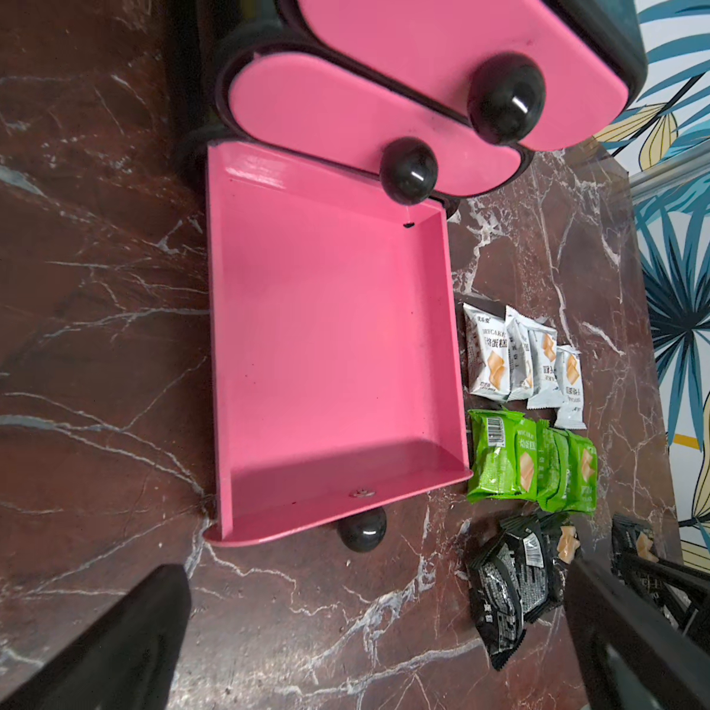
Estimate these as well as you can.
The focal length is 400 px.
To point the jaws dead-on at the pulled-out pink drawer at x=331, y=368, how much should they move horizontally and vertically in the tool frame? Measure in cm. left: 2.9 centimeters, down: 3.7 centimeters
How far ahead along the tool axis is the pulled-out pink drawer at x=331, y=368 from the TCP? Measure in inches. 6.5 inches
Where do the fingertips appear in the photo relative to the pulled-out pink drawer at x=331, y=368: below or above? below
